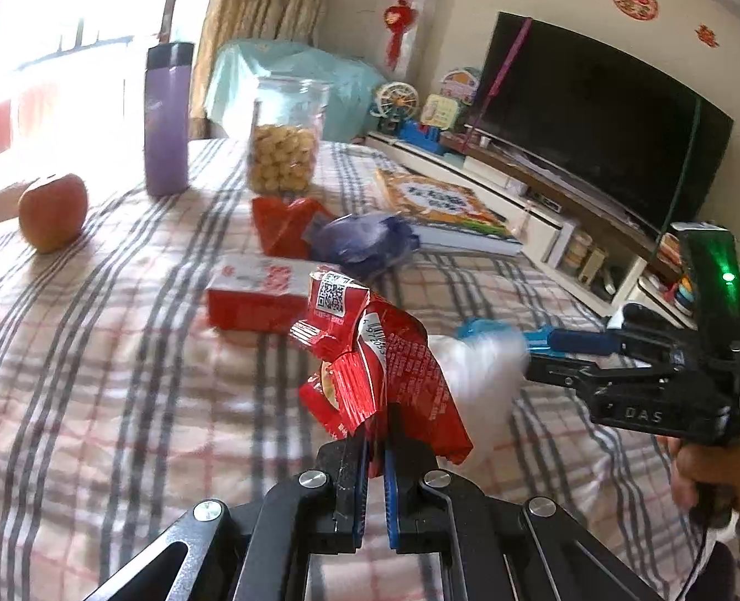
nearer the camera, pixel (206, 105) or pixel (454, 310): pixel (454, 310)
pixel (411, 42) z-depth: 1.618m
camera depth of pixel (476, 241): 0.364m
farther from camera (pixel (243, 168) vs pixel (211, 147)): pixel (211, 147)
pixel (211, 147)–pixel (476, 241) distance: 0.481m
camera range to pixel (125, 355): 0.171m
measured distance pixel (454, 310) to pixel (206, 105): 2.307m
